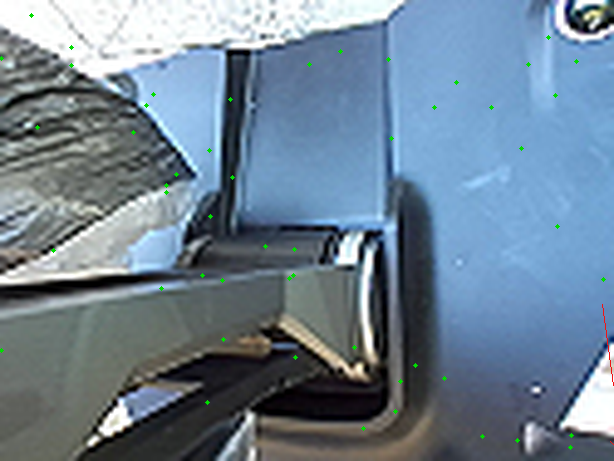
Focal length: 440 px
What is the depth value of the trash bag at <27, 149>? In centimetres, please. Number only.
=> 24.2
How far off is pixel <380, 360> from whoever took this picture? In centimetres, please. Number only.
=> 37.1
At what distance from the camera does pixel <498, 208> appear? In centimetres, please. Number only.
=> 38.3
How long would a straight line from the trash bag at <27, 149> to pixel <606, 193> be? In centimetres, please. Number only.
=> 41.0
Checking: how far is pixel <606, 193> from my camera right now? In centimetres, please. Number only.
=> 35.3
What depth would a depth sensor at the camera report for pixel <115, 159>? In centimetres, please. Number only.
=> 28.0
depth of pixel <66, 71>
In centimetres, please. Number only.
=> 26.4
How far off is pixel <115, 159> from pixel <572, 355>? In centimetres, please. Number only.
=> 36.8
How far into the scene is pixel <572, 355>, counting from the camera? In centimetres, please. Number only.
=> 34.6
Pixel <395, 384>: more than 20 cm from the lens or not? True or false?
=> True.
